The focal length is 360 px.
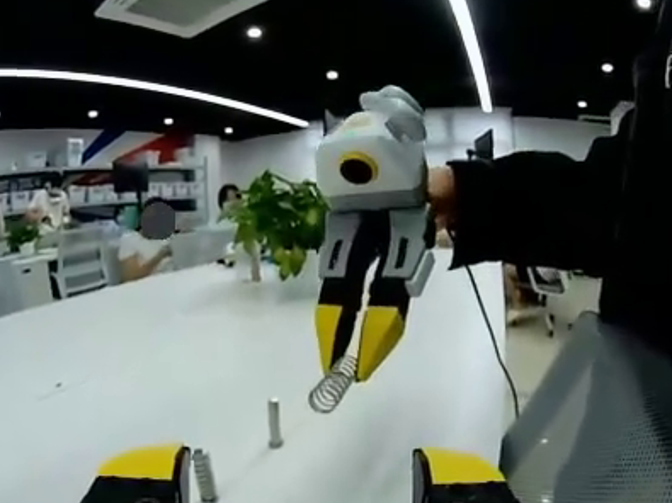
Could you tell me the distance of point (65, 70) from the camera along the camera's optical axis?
8.645 ft

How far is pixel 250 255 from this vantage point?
1085 mm

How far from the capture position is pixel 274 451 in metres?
0.331

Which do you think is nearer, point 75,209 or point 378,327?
point 378,327

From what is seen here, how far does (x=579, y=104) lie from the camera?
4.220 metres

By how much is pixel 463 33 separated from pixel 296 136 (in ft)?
13.187

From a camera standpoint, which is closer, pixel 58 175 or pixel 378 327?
pixel 378 327

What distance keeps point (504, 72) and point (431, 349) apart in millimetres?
4669

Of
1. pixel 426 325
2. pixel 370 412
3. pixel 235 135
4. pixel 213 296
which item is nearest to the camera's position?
pixel 370 412

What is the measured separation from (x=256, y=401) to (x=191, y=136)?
7008 mm

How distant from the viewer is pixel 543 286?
2703 millimetres

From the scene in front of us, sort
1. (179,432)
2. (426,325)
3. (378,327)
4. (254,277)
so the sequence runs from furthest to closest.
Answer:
(254,277)
(426,325)
(179,432)
(378,327)

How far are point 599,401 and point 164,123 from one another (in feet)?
23.097

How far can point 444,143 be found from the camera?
220.55 inches

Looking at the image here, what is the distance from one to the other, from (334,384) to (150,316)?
0.738 meters

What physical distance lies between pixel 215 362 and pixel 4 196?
213.89 inches

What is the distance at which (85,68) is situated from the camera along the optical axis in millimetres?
2858

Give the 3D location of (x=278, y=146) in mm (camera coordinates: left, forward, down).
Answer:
(1033, 6348, -1934)

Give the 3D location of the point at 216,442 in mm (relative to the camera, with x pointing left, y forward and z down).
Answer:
(129, 338, 209)

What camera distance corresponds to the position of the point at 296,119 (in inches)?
238.57

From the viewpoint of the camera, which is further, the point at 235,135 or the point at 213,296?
the point at 235,135

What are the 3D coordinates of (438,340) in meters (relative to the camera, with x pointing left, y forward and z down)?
(-0.195, 0.645, 0.165)

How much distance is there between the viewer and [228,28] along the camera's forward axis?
3.080m
